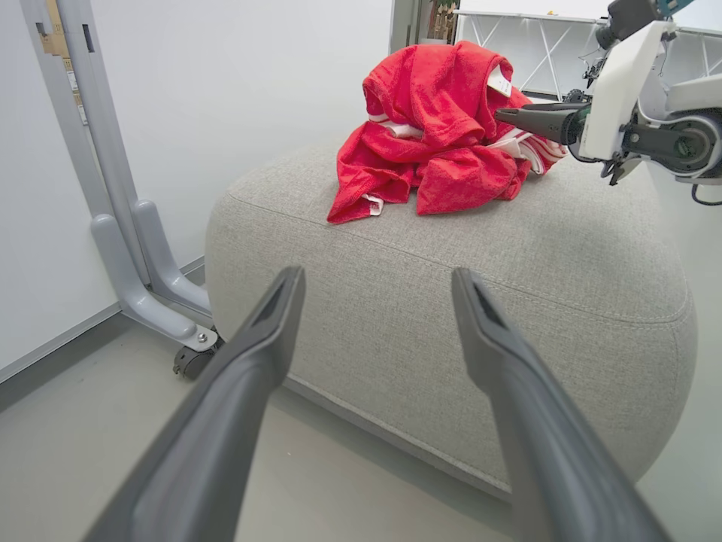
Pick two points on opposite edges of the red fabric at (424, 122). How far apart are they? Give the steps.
True size: about 17.5 cm
Edge pixels: (417, 45), (434, 213)
Size in the image = sqrt((434 - 417)^2 + (213 - 45)^2) = 169 px
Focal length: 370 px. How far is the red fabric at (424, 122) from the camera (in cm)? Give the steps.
Depth = focal length * true size / size in the image = 370 * 17.5 / 169 = 38.3 cm
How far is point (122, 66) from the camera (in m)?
0.528
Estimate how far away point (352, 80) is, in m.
1.103
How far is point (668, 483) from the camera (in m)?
0.492
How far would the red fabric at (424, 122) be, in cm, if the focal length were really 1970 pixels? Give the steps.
Depth = focal length * true size / size in the image = 1970 * 17.5 / 169 = 204.0 cm
